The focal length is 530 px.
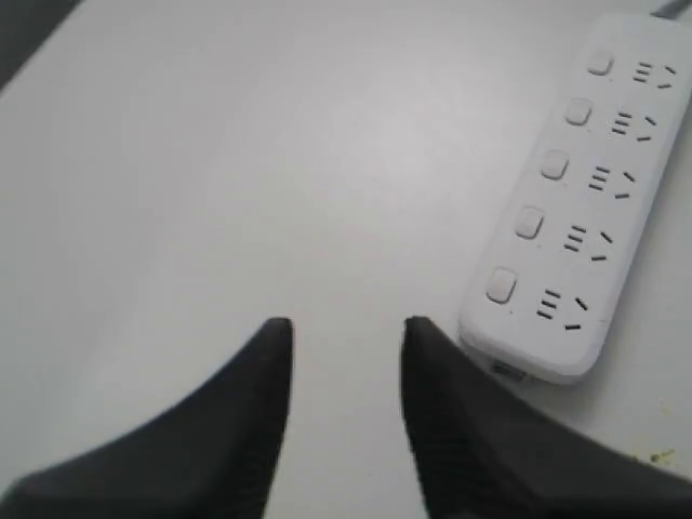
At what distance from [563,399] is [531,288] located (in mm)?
62

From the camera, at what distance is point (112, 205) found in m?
0.409

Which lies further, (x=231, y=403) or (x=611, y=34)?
(x=611, y=34)

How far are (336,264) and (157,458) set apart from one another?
285mm

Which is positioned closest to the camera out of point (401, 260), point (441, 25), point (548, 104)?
point (401, 260)

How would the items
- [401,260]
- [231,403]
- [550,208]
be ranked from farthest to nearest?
[401,260]
[550,208]
[231,403]

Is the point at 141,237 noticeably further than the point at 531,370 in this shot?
Yes

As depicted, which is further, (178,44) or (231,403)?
(178,44)

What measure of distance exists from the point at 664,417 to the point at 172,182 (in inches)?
13.84

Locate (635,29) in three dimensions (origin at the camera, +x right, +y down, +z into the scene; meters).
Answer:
(0.191, -0.135, 0.352)

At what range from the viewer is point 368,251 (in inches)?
13.73

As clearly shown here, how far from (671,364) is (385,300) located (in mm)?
158

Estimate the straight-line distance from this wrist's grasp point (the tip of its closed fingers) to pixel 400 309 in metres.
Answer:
0.209

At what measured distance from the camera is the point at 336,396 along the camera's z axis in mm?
308

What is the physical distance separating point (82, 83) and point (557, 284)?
43.0 centimetres

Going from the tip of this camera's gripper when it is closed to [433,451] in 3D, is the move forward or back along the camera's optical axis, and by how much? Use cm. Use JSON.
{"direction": "back", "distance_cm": 3.4}

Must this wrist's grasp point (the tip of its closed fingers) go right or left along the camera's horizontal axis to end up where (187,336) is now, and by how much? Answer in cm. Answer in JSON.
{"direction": "left", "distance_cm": 10.3}

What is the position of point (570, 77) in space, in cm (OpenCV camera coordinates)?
(14.5, -10.1, 34.3)

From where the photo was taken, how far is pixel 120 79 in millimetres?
475

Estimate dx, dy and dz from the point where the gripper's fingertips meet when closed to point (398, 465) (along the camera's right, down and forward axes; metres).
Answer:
(0.027, 0.091, 0.167)

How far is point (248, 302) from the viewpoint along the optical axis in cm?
34.8

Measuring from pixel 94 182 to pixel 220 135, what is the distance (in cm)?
10.6

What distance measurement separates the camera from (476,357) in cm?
30.2

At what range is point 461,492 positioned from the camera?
0.069m

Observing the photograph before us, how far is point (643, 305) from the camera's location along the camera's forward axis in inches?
11.93

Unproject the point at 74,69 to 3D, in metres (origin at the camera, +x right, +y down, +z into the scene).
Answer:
(-0.247, -0.152, 0.491)

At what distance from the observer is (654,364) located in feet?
0.944
